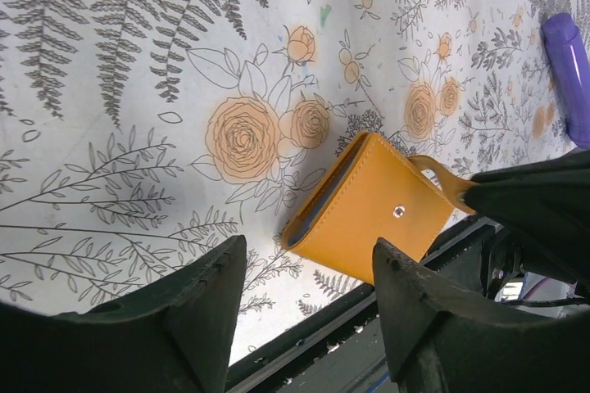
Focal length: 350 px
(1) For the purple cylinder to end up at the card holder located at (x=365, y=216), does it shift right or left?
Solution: Left
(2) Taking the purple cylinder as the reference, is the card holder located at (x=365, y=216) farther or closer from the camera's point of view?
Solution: Closer
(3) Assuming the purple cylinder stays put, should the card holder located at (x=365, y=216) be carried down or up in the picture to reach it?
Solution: Up
